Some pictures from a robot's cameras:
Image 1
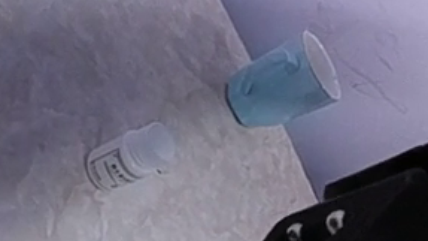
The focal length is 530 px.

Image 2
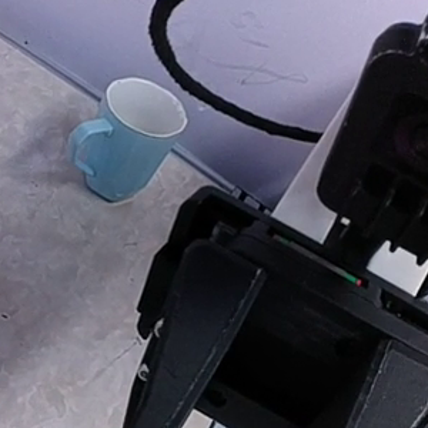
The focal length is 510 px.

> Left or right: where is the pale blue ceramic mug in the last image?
left
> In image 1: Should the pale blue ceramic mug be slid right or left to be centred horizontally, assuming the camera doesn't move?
left
